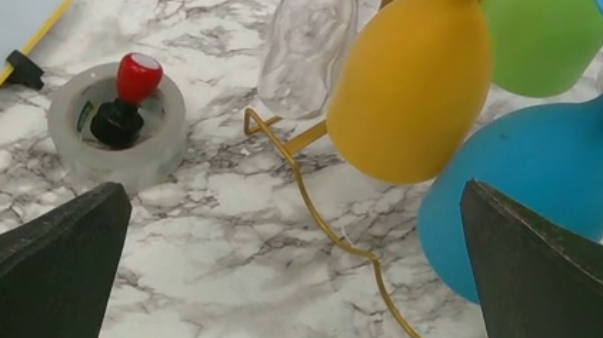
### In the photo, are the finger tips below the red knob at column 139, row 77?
Yes.

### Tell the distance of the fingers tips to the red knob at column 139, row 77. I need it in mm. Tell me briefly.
339 mm.

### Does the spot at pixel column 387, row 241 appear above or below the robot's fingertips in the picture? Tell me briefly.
The spot at pixel column 387, row 241 appears below the robot's fingertips in the picture.

